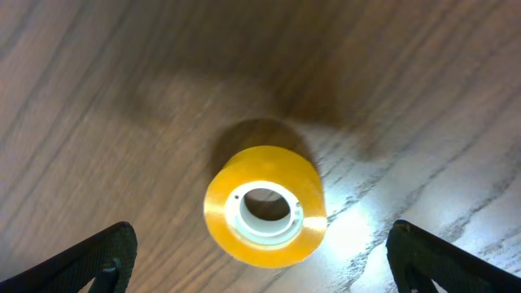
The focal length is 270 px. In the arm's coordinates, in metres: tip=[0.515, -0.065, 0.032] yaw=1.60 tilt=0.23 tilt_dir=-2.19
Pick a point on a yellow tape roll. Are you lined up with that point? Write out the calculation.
Yellow tape roll: at (269, 243)
Going straight down, the gripper lands at: (273, 190)
Offset right in the picture ≈ 0.000 m
Offset up in the picture ≈ -0.020 m
Picture right, in the arm's axes = (cos(yaw), sin(yaw)) = (cos(1.60), sin(1.60)) = (-0.029, 1.000)
Picture up, in the arm's axes = (-sin(yaw), cos(yaw)) = (-1.000, -0.029)
Move = offset right * picture right + offset up * picture up = 0.000 * (-0.029, 1.000) + (-0.020) * (-1.000, -0.029) = (0.020, 0.001) m
Goal = tip + move = (0.515, -0.065) + (0.020, 0.001) = (0.535, -0.064) m
Length of the move = sqrt(0.020^2 + 0.001^2) = 0.02002 m
Lined up (within 0.02 m)? 0.02002 >= 0.02, so no
